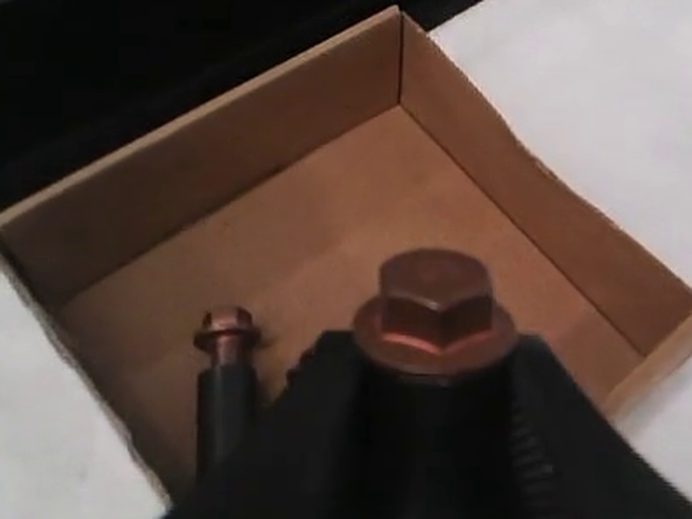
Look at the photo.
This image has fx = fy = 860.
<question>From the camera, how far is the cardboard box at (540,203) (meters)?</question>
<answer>It's roughly 0.278 m from the lens.</answer>
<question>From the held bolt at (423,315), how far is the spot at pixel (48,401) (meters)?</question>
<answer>Straight line: 0.203 m.</answer>
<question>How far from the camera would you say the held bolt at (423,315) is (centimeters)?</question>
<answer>Close to 9.9 cm.</answer>
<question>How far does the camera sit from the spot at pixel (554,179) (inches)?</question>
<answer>About 10.3 in.</answer>
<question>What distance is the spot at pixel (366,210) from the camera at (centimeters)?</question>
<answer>Roughly 30.4 cm from the viewpoint.</answer>
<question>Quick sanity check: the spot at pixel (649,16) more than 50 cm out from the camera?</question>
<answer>No.</answer>
